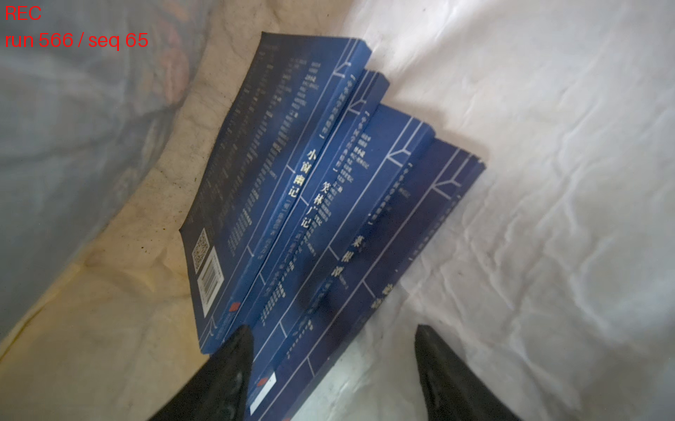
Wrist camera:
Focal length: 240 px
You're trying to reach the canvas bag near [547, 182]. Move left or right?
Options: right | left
right
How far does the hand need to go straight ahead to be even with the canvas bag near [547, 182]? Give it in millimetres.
11 mm
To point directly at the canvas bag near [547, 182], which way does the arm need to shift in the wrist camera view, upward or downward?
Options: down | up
up
